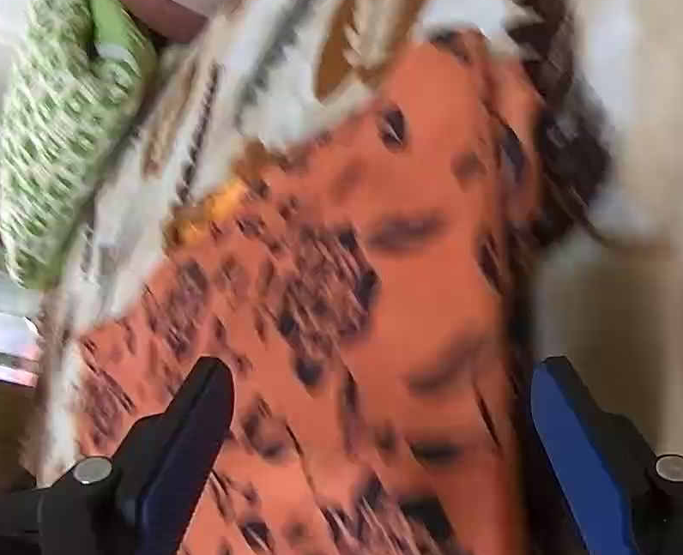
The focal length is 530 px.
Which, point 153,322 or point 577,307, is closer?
point 577,307

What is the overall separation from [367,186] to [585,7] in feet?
0.418

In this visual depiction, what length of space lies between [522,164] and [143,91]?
2.035ft

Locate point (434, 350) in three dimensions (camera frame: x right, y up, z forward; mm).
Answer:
(33, -26, 187)

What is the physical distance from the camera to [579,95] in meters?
0.181

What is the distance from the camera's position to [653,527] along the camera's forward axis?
0.211ft

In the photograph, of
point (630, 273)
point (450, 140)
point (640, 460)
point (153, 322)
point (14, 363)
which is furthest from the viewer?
point (14, 363)

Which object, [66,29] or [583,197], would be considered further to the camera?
[66,29]

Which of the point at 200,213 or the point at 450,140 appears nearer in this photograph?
the point at 450,140

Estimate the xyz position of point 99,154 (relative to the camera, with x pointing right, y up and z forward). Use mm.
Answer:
(-352, 168, 694)

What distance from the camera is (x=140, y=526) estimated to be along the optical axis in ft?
0.239

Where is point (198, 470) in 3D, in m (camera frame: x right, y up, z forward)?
(-0.027, -0.037, 0.094)

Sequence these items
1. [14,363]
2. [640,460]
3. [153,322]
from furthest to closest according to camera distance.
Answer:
[14,363] > [153,322] > [640,460]

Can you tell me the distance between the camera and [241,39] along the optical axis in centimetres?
48.1

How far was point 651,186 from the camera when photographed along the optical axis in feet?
0.498

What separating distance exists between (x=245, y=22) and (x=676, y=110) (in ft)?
1.465

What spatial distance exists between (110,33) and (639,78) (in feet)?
2.319

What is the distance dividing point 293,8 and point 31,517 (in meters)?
0.430

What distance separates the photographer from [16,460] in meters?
1.111

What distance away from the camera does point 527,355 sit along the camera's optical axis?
182 mm

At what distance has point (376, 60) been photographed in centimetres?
29.7

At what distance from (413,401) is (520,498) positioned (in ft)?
0.177

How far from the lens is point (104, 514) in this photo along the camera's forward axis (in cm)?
7.2
